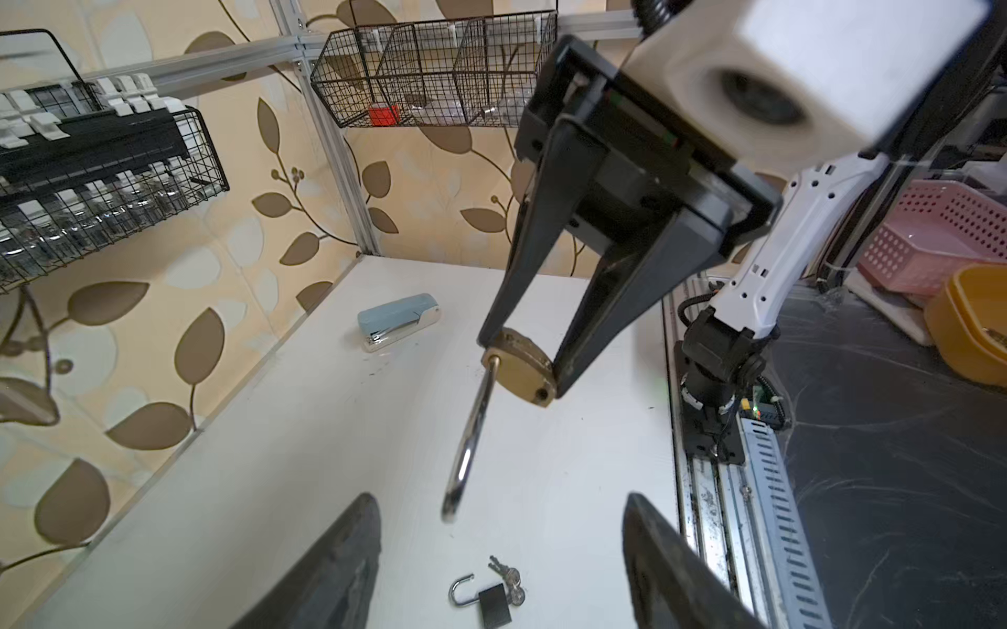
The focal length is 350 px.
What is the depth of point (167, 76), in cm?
47.7
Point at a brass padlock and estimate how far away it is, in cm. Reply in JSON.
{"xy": [526, 376], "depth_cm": 12.8}
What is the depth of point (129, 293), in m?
0.478
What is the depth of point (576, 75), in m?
0.128
